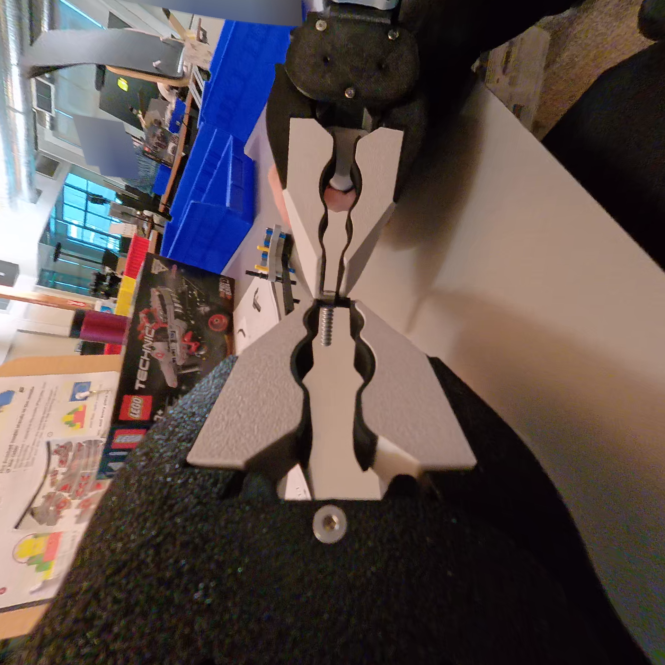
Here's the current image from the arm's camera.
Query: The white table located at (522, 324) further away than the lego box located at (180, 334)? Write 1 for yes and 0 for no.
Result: 0
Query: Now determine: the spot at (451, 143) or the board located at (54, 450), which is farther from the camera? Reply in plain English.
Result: Of the spot at (451, 143) and the board located at (54, 450), the one with the larger depth is the board located at (54, 450).
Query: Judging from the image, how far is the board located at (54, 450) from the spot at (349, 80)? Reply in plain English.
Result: distance from the board located at (54, 450) to the spot at (349, 80) is roughly 54.7 cm
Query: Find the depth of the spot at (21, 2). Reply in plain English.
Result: Relative to the camera, the spot at (21, 2) sits at a depth of 405.9 cm.
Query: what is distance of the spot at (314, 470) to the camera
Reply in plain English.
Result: The z-distance from the camera to the spot at (314, 470) is 24.5 cm.
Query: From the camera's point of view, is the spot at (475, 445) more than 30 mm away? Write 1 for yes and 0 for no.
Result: 1
